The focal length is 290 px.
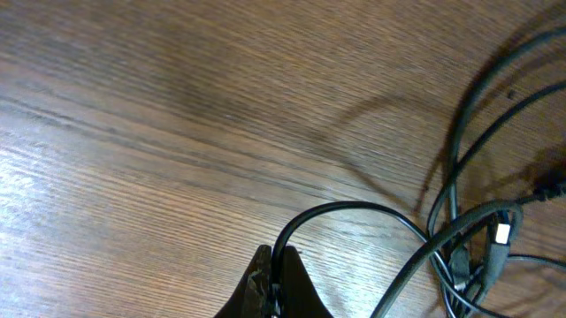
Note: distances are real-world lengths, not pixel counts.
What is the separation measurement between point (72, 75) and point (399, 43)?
0.13 meters

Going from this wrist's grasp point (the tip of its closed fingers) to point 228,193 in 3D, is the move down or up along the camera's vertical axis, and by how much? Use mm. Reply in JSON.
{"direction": "up", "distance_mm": 18}

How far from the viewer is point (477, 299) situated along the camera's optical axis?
17.0 centimetres

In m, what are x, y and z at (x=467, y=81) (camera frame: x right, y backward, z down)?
(0.083, -0.128, -0.035)

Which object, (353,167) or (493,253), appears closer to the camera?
(353,167)

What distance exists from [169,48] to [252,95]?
36 millimetres

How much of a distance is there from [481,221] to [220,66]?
154mm

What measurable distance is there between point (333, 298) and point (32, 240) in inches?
6.05

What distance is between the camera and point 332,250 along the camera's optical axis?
152 millimetres

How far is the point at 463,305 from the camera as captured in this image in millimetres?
172

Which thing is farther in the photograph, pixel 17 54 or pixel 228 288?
pixel 228 288

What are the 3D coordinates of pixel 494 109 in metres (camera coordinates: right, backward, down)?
(0.100, -0.134, -0.023)

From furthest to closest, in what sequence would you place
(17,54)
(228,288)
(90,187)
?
1. (228,288)
2. (90,187)
3. (17,54)

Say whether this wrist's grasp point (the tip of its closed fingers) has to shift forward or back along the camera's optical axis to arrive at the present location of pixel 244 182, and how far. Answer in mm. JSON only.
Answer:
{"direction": "forward", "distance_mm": 37}

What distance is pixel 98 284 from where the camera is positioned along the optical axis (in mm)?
142

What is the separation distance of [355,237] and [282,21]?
10.9 cm

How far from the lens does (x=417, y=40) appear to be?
11.9 cm

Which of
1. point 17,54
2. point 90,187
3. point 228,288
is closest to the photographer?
point 17,54

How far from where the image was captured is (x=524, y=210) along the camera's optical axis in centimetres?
15.7

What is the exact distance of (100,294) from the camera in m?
0.14

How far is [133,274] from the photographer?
143 mm

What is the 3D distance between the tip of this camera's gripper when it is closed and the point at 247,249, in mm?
54

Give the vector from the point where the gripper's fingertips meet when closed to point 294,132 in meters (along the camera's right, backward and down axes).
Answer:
(0.006, -0.032, -0.046)

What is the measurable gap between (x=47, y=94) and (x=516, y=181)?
221 mm

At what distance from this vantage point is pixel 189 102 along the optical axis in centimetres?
11.8

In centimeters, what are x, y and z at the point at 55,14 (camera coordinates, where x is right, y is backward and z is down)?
(-8.2, -10.2, -5.2)

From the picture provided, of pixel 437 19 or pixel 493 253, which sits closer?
pixel 437 19
